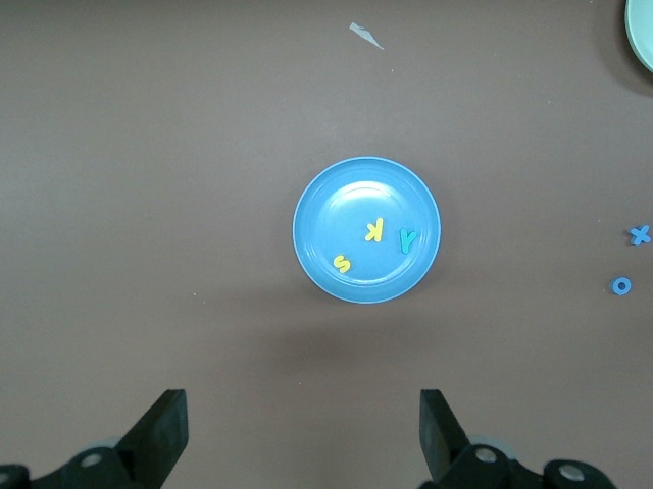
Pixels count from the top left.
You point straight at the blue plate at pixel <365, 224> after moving 5.9 centimetres to the right and 6.2 centimetres up.
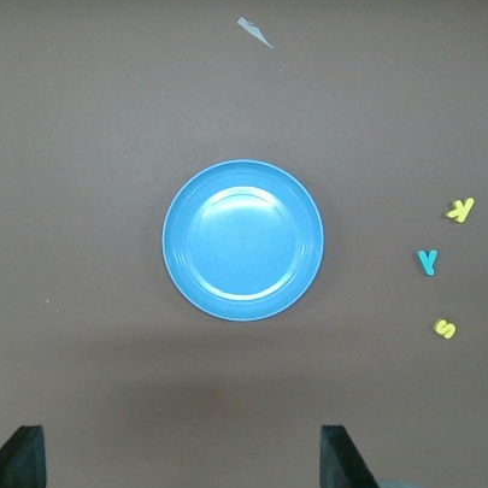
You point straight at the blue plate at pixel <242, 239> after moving 4.6 centimetres to the right and 5.0 centimetres up.
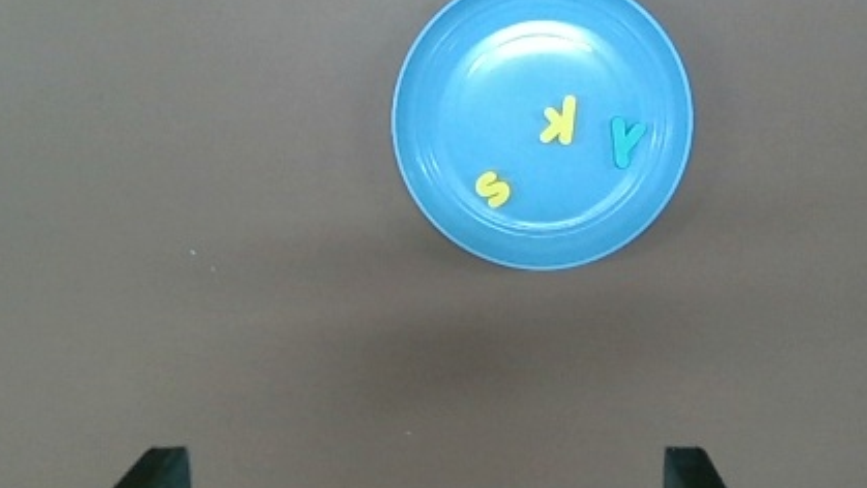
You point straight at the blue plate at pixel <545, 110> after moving 5.3 centimetres to the right and 6.3 centimetres up.
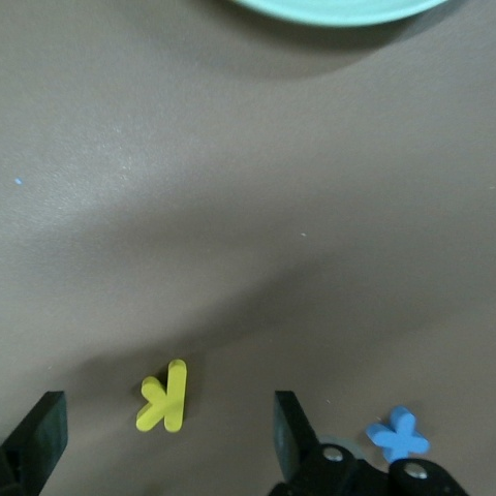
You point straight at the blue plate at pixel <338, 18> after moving 7.3 centimetres to the right and 16.3 centimetres up.
